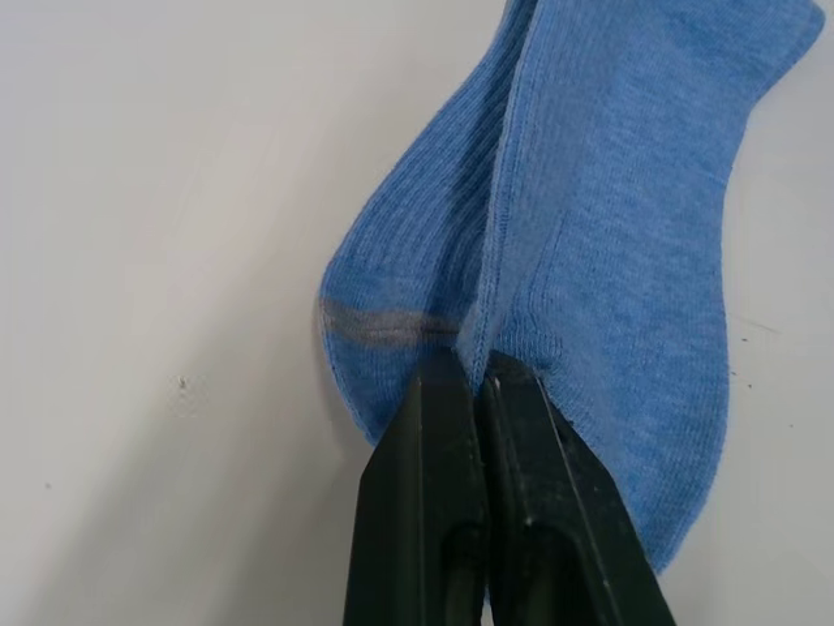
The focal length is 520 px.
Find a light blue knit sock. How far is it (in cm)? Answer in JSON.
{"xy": [571, 257], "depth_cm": 11.5}
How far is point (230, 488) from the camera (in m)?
0.102
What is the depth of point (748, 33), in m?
0.148
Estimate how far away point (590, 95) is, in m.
0.129
